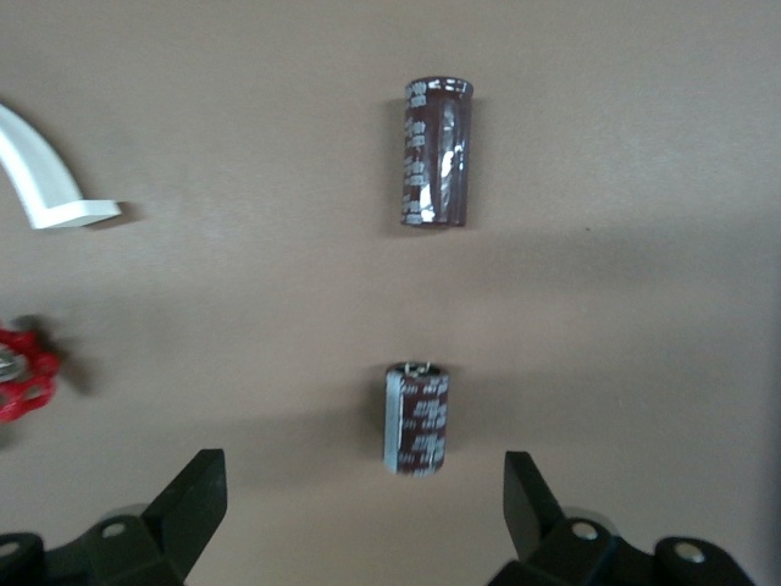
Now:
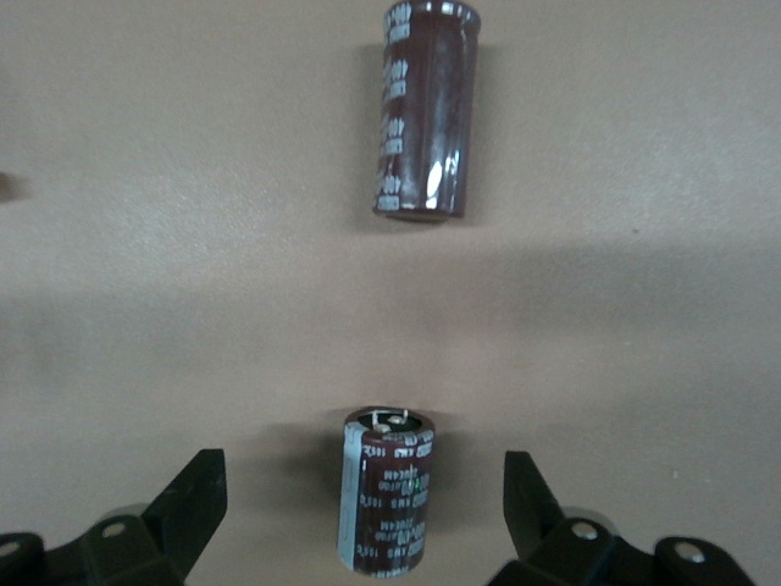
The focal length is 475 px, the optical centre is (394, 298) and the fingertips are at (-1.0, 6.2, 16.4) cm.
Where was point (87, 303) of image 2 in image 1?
[190, 295]
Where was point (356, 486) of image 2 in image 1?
[396, 414]
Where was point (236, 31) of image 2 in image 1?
[295, 92]
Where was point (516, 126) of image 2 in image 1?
[501, 155]
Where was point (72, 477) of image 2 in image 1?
[182, 424]
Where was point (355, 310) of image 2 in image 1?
[388, 293]
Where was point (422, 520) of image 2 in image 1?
[443, 436]
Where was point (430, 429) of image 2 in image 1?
[446, 374]
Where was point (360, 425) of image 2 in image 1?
[398, 372]
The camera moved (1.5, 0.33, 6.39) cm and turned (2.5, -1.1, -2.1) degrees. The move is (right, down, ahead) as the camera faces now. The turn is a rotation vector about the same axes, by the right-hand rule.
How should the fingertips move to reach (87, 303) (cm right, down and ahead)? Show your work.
Same point in image 1: (190, 295)
Lens distortion: small
With the camera's turn undone = (190, 295) rotated by (-2.5, 1.1, 2.1) degrees = (201, 308)
Shift in x = 201 - 87 = 114 px
Pixels from centre = 201 - 394 = -193 px
Depth = (focal length * move right - pixels from centre * move ahead) / shift = (475 * 1.5 - (-193) * 6.39) / 114 = (712.5 - (-1233.27)) / 114 = 1945.77 / 114 = 17.1 cm
Right of the camera = (x - centre x) * depth / focal length = (87 - 394) * 17.1 / 475 = -11.1 cm
Down from the camera = (y - centre y) * depth / focal length = (303 - 298) * 17.1 / 475 = 0.2 cm
From the fingertips = (right, down, depth) - fingertips = (-11.1, 0.2, 17.1) - (-1.0, 6.2, 16.4) = (-10.1, -6.0, 0.7) cm
Is that point where the fingertips would close? no
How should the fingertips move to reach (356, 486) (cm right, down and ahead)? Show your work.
Same point in image 1: (396, 414)
Lens distortion: small
With the camera's turn undone = (396, 414) rotated by (-2.5, 1.1, 2.1) degrees = (401, 436)
Shift in y = 436 - 486 = -50 px
Pixels from centre = 436 - 298 = 138 px
Depth = (focal length * move down - pixels from centre * move ahead) / shift = (475 * 0.33 - 138 * 6.39) / (-50) = (156.75 - 881.82) / (-50) = -725.07 / (-50) = 14.5 cm
Right of the camera = (x - centre x) * depth / focal length = (356 - 394) * 14.5 / 475 = -1.2 cm
Down from the camera = (y - centre y) * depth / focal length = (486 - 298) * 14.5 / 475 = 5.7 cm
From the fingertips = (right, down, depth) - fingertips = (-1.2, 5.7, 14.5) - (-1.0, 6.2, 16.4) = (-0.2, -0.5, -1.9) cm
Is that point where the fingertips would close? yes
